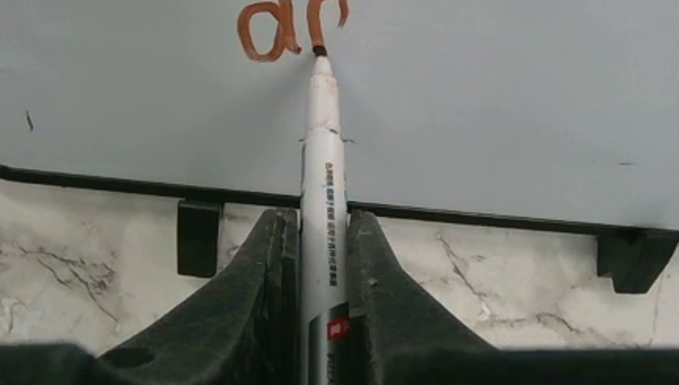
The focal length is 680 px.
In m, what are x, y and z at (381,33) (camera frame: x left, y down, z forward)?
(-0.011, -0.042, 0.178)

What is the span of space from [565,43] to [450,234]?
9.9cm

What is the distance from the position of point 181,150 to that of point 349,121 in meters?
0.053

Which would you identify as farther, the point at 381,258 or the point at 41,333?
the point at 41,333

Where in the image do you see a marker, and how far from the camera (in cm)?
[321, 135], 15.6 cm

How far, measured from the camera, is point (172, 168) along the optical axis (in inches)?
8.50

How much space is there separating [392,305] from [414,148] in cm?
12.4

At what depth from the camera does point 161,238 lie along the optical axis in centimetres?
24.2

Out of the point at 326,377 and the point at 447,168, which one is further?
the point at 447,168

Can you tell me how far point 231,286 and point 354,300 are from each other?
1.8 cm

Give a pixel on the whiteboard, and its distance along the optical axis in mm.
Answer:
[624,55], 184 mm

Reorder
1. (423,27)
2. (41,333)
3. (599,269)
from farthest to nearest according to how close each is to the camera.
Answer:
(599,269) → (41,333) → (423,27)

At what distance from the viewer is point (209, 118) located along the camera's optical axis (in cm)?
20.0

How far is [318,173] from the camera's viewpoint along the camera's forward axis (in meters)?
0.148

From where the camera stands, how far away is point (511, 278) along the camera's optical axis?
0.263m

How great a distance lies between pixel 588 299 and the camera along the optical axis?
26.8 centimetres

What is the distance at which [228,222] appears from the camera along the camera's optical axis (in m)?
0.242

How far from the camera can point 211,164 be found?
0.703 feet

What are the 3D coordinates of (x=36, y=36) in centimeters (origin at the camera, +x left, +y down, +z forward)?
(8.0, -4.1, 17.9)
